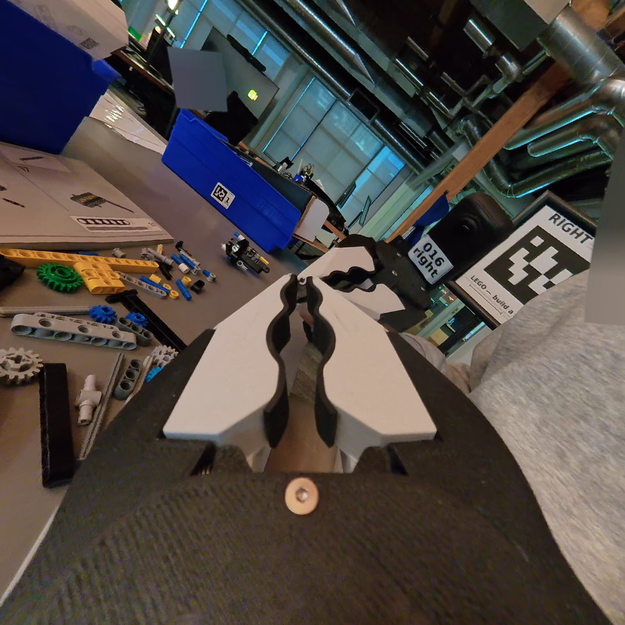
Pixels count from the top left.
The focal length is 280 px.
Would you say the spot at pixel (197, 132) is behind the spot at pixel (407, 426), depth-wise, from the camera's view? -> yes
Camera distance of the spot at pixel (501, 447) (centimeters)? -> Roughly 6 cm from the viewpoint.
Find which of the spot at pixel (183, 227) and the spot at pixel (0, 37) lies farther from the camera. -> The spot at pixel (183, 227), I'd say.
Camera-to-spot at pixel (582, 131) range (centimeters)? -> The spot at pixel (582, 131) sits about 211 cm away.
